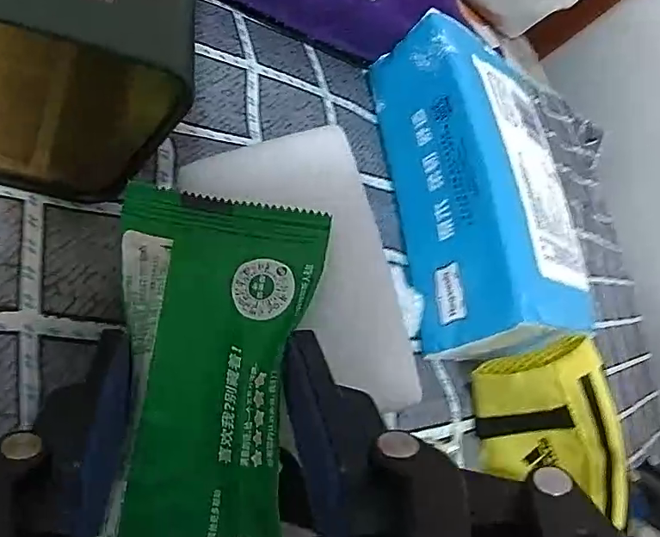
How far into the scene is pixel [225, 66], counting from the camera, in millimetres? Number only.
201
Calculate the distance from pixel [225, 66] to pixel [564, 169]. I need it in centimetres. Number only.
39.9
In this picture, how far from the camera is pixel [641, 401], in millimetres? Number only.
433
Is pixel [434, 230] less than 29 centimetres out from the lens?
Yep.
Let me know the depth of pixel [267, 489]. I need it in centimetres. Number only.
10.6
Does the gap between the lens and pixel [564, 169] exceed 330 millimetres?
Yep.
